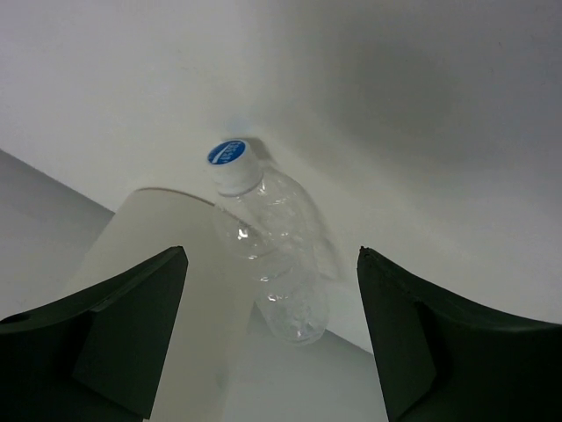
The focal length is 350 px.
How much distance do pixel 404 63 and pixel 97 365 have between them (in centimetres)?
15.0

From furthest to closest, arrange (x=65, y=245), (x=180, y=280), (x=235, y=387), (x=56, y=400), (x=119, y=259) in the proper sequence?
(x=235, y=387) > (x=65, y=245) > (x=119, y=259) > (x=180, y=280) > (x=56, y=400)

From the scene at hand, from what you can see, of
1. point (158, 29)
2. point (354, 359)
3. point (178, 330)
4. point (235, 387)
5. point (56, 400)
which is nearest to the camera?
point (56, 400)

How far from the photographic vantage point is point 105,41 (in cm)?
18.2

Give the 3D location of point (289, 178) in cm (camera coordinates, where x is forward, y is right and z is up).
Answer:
(23.9, 0.3, 2.2)

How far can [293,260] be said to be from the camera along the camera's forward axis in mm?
288

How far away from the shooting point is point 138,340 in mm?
103

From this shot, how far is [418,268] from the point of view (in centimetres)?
29.6

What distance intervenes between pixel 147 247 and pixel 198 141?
103 mm

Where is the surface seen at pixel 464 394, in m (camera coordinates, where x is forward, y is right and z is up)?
(0.064, 0.034, -0.034)

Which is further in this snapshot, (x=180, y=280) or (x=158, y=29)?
(x=158, y=29)

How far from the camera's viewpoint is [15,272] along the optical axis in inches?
15.28

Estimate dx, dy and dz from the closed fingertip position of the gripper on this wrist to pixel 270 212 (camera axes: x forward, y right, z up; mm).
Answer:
(104, -3, 18)

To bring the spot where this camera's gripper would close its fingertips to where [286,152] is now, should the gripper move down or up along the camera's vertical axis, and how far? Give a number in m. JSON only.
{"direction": "up", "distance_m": 0.055}

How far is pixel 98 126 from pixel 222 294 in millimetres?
162

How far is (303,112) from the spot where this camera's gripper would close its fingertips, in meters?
0.08

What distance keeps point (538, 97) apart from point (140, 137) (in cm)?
23.8

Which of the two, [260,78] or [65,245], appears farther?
[65,245]

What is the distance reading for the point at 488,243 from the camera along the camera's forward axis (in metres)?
0.23

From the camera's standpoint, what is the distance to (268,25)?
14.7 centimetres

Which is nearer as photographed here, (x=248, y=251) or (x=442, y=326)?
(x=442, y=326)

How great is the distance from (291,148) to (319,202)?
0.06 meters

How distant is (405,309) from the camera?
90mm

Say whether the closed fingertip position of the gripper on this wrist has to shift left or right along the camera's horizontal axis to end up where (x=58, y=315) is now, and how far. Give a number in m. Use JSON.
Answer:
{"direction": "left", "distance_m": 0.043}

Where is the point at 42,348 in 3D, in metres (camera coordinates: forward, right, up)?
(0.063, -0.045, -0.025)

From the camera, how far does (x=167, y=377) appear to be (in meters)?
0.24

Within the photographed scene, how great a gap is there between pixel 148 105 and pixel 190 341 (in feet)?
0.56
